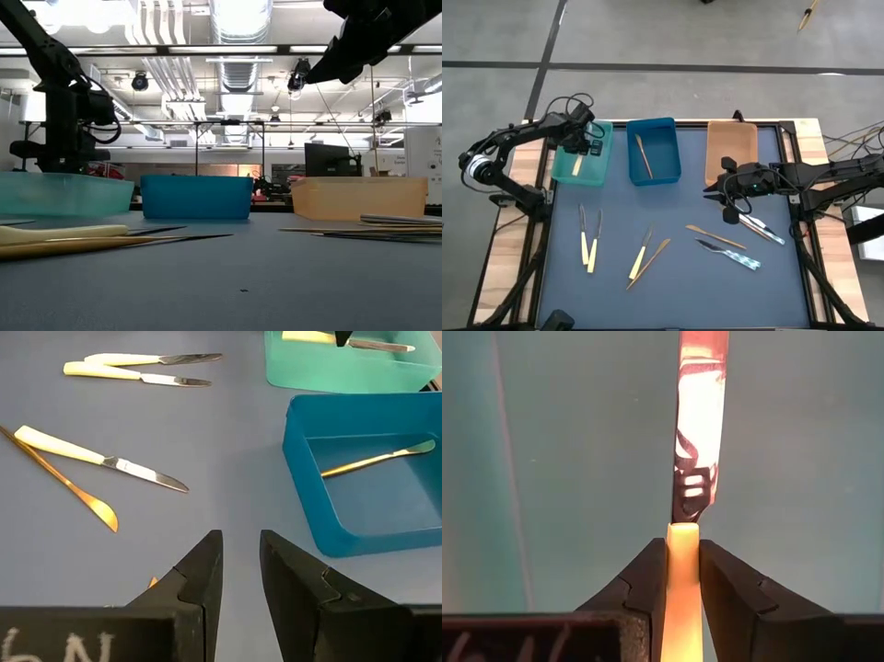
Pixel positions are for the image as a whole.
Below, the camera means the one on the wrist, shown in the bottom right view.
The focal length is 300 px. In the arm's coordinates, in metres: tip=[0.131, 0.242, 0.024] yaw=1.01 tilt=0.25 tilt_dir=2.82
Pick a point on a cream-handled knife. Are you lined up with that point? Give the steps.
Cream-handled knife: at (682, 560)
Going straight down, the gripper lands at: (683, 551)
Offset right in the picture ≈ -0.001 m
Offset up in the picture ≈ -0.001 m
Picture right, in the arm's axes = (cos(yaw), sin(yaw)) = (cos(1.01), sin(1.01)) = (0.532, 0.847)
Picture up, in the arm's axes = (-sin(yaw), cos(yaw)) = (-0.847, 0.532)
Move = offset right × picture right + offset up × picture up = -0.001 × (0.532, 0.847) + (-0.001) × (-0.847, 0.532) = (0.000, -0.001) m
New position = tip + move = (0.131, 0.242) + (0.000, -0.001) = (0.131, 0.241) m
Distance to move = √(0.000² + (-0.001)²) = 0.001 m
Lined up (within 0.02 m)? 0.001 < 0.02, so yes
